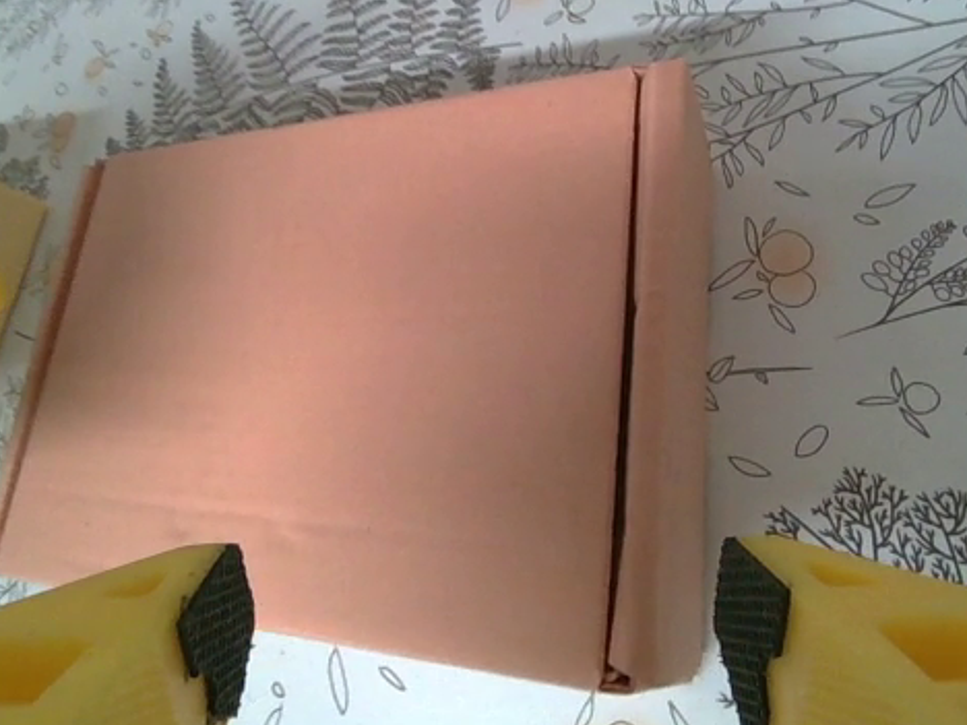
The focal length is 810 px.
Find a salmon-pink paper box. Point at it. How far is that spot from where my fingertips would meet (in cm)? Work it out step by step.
Where the fingertips would meet: at (485, 579), depth ≈ 9.3 cm
Salmon-pink paper box: at (383, 350), depth ≈ 14.7 cm
Forward = object depth - fingertip depth = 14.7 - 9.3 = 5.4 cm
Right of the fingertips ≈ -1.8 cm
Down from the fingertips ≈ -2.1 cm
Straight-line distance = √(forward² + right² + down²) = √(5.4² + (-1.8)² + (-2.1)²) = 6.1 cm
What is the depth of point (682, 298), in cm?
14.2
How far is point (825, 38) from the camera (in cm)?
17.4
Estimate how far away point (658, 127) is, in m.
0.14
